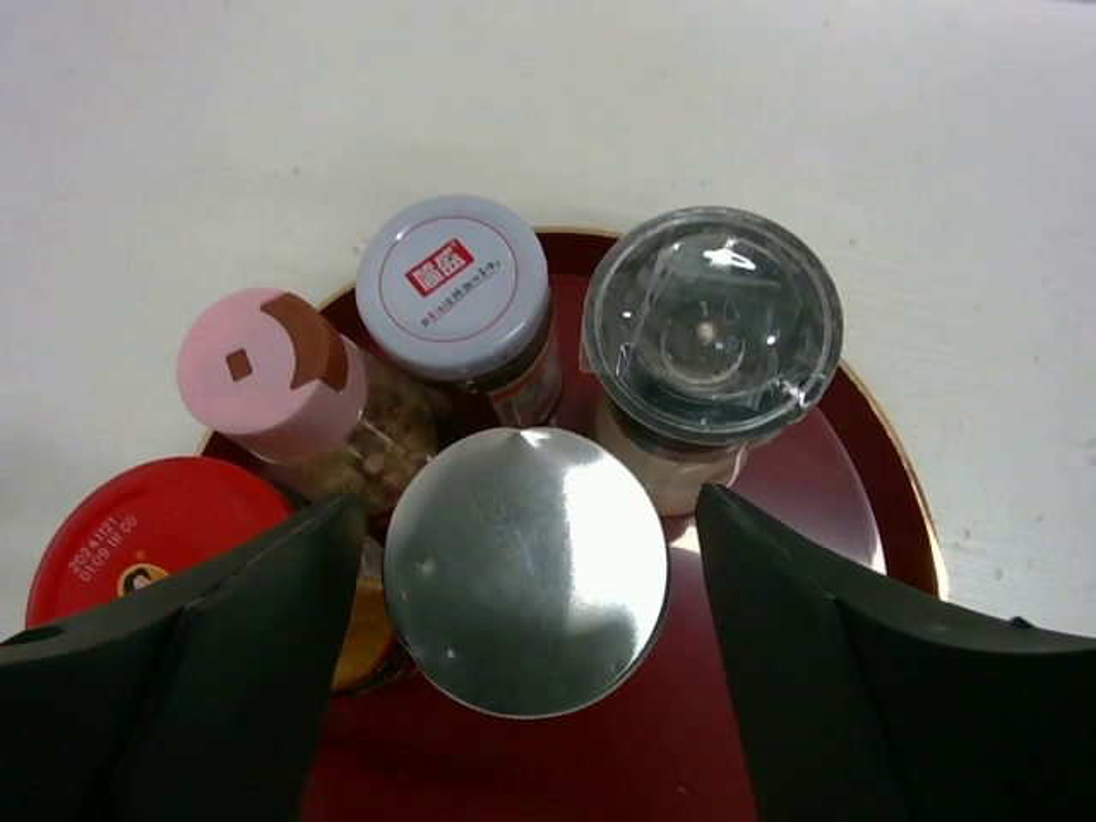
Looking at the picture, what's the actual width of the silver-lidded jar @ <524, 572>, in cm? roughly 5.6 cm
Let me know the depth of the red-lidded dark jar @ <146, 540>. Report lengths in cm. roughly 15.4 cm
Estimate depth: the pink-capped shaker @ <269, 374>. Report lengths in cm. roughly 19.4 cm
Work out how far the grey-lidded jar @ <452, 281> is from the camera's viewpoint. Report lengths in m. roughly 0.212 m
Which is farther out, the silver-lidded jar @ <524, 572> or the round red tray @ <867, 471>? the round red tray
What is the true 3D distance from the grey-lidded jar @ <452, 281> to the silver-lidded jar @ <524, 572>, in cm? roughly 11.2 cm
